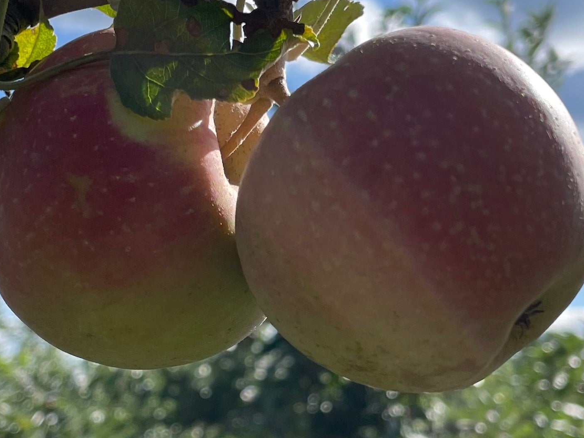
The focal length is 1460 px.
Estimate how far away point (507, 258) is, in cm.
28.5
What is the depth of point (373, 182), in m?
0.281
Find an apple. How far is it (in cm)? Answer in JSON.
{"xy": [419, 212], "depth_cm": 28.1}
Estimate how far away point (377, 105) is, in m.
0.284
